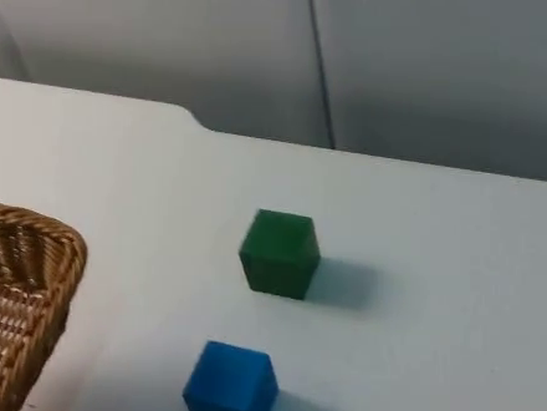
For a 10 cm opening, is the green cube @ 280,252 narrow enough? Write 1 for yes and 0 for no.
1
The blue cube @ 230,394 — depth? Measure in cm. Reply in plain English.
Seen from the camera, the blue cube @ 230,394 lies at a depth of 54.3 cm.
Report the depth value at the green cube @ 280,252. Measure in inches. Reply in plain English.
The depth of the green cube @ 280,252 is 24.2 in.
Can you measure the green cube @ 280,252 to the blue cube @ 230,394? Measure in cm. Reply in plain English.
The vector from the green cube @ 280,252 to the blue cube @ 230,394 has a length of 13.6 cm.
